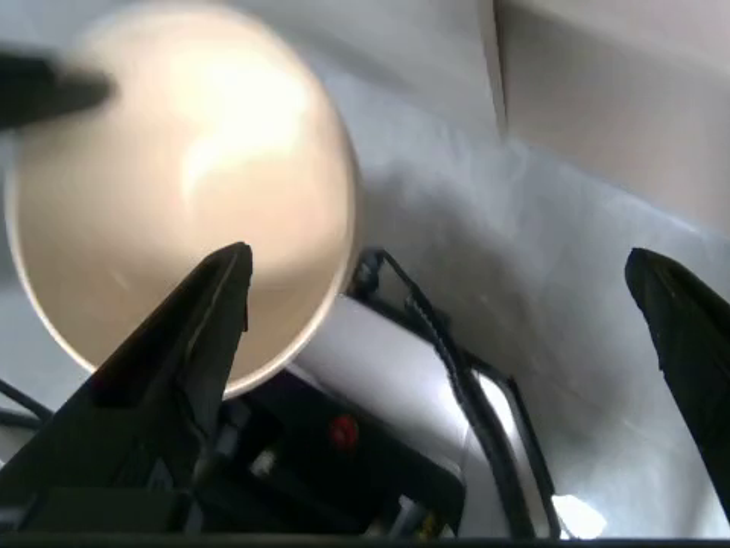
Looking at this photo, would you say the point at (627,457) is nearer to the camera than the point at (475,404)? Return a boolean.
false

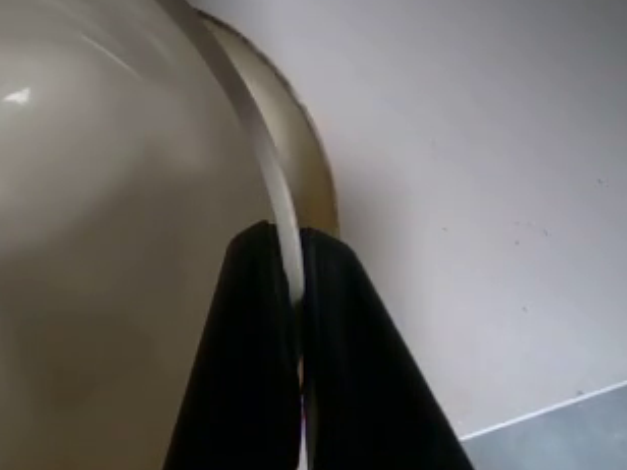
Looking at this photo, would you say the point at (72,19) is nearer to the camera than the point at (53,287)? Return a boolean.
true

